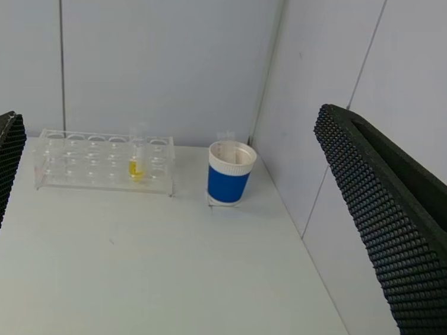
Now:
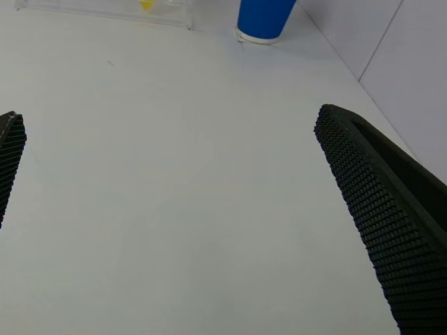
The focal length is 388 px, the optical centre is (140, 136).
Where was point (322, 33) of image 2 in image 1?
[275, 186]
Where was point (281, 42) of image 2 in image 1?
[242, 202]
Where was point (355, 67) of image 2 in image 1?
[299, 225]
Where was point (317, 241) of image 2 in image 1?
out of view
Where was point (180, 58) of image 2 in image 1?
[164, 231]
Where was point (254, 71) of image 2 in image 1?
[221, 237]
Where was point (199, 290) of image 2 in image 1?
out of view
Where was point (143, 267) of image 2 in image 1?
out of view
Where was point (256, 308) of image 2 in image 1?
out of view
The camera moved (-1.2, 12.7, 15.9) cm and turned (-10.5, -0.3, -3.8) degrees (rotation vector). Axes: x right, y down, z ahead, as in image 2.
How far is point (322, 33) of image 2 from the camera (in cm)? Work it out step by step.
Same point in image 1: (275, 186)
Lens distortion: small
Corrected for the turn = (275, 186) rotated by (10.5, 0.3, 3.8) degrees = (275, 124)
Disparity in y = 124 - 33 = 91 px
Pixels from centre = 124 - 136 = -12 px
Depth = (focal length * move down - pixels from centre * move ahead) / disparity = (388 * 12.7 - (-12) * 15.9) / 91 = (4927.6 - (-190.8)) / 91 = 5118.4 / 91 = 56.2 cm
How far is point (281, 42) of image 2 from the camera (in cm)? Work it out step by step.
Same point in image 1: (242, 202)
Lens distortion: small
Corrected for the turn = (242, 202) rotated by (10.5, 0.3, 3.8) degrees = (240, 137)
Disparity in y = 137 - 42 = 95 px
Pixels from centre = 137 - 136 = 1 px
Depth = (focal length * move down - pixels from centre * move ahead) / disparity = (388 * 12.7 - 1 * 15.9) / 95 = (4927.6 - 15.9) / 95 = 4911.7 / 95 = 51.7 cm
